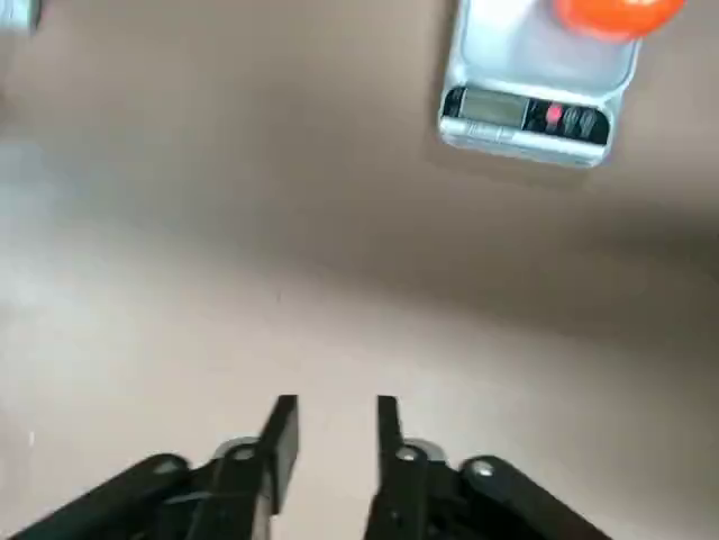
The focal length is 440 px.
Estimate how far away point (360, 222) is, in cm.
39.7
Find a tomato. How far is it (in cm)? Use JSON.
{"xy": [618, 19], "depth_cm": 29.5}
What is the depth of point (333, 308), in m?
0.41
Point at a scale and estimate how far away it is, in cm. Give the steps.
Position in the image: (535, 89)
Opposite edges: (448, 63), (622, 94)
Apparent size = sqrt((622 - 448)^2 + (94 - 63)^2) = 177 px
Real size: about 14.2 cm
Distance = focal length * real size / apparent size = 440 * 14.2 / 177 = 35.3 cm
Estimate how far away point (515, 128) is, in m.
0.37
